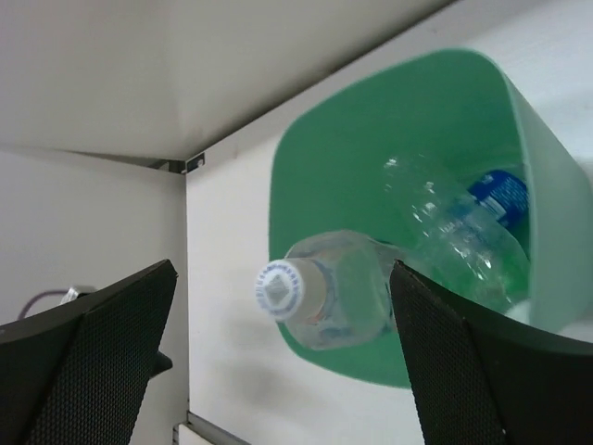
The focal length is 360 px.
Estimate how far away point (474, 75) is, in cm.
23.1
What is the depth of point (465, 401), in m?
0.083
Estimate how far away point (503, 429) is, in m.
0.070
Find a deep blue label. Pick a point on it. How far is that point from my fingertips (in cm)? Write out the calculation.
Where the fingertips would meet: pixel (281, 268), depth ~ 14.9 cm
Deep blue label: pixel (500, 190), depth ~ 35.9 cm
Ahead = object depth - fingertip depth = 35.9 - 14.9 = 21.0 cm
Right of the fingertips ~ 21.0 cm
Down from the fingertips ~ -5.4 cm
Straight-line distance = sqrt(ahead**2 + right**2 + down**2) = sqrt(21.0**2 + 21.0**2 + (-5.4)**2) = 30.2 cm
